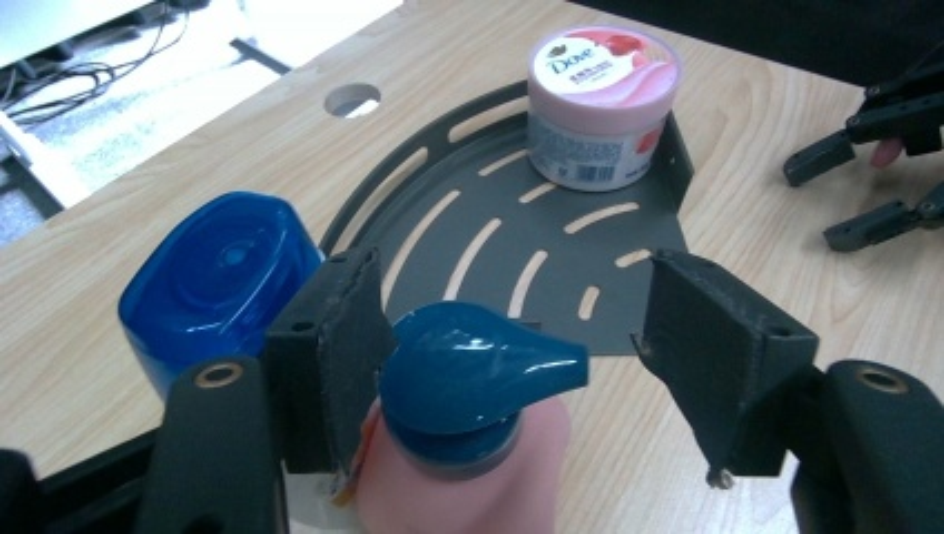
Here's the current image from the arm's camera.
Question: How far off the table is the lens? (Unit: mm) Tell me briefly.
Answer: The camera is at 245 millimetres.

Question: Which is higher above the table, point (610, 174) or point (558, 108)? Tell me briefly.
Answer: Point (558, 108) is higher.

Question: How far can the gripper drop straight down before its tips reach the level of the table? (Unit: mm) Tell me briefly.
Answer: I'd estimate 151 millimetres.

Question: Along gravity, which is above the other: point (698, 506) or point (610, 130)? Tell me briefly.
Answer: It's point (610, 130).

